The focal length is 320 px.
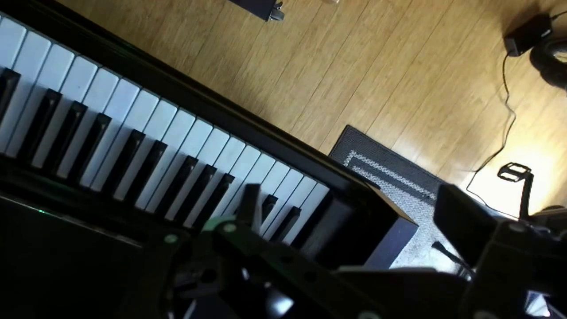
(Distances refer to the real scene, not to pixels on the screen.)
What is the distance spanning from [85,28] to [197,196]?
0.766 ft

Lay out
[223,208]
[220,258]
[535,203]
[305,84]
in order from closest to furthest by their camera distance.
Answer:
[220,258]
[223,208]
[305,84]
[535,203]

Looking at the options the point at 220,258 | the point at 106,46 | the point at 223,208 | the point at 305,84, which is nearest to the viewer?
the point at 220,258

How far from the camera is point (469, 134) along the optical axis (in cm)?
135.2

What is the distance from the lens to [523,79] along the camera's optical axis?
51.55 inches

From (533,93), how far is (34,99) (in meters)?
1.643

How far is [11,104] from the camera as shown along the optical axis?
35.8 centimetres

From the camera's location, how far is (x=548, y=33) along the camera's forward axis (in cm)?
118.8

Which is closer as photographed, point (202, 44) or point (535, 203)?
point (202, 44)

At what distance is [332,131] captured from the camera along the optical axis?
48.85 inches

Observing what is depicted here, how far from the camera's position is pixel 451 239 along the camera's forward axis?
145 millimetres

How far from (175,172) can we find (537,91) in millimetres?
1532

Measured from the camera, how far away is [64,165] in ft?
1.285

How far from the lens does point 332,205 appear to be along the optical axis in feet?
1.563

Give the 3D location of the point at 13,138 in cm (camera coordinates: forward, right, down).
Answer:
(37.1, -30.9, -2.5)

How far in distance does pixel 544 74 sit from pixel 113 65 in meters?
1.500

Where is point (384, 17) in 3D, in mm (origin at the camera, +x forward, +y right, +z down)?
(1127, 346, -495)

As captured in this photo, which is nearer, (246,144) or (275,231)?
(246,144)

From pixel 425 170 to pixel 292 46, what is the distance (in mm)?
762

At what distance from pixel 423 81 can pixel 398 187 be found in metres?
0.436

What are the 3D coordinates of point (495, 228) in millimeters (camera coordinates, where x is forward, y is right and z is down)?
(118, 76, 25)

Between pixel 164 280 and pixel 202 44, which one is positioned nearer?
pixel 164 280

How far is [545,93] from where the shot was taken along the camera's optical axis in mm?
1351
